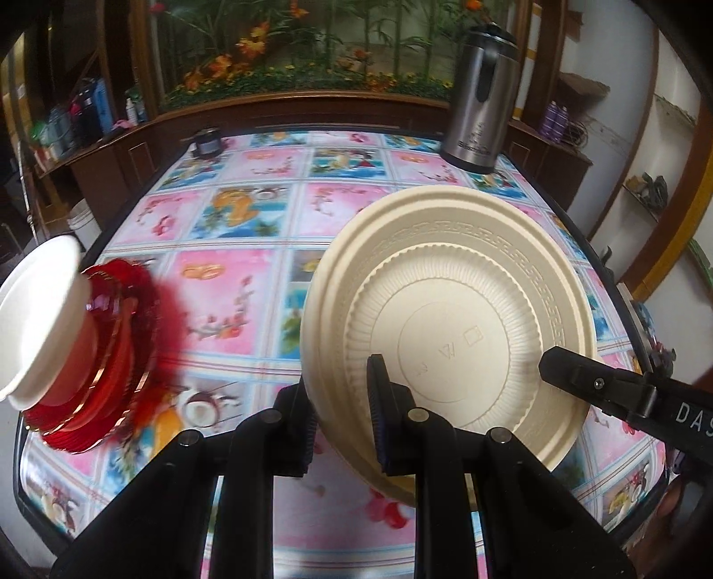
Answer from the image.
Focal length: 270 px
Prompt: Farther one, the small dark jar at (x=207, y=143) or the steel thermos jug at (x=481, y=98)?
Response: small dark jar

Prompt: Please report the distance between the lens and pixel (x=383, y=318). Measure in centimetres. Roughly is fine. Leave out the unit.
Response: 14

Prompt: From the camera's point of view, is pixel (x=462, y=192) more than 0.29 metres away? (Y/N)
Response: N.

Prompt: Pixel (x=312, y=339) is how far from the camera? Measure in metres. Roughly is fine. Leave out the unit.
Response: 0.10

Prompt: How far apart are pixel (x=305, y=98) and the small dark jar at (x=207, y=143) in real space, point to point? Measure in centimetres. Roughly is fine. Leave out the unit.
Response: 78

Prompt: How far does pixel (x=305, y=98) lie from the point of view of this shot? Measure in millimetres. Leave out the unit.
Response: 983

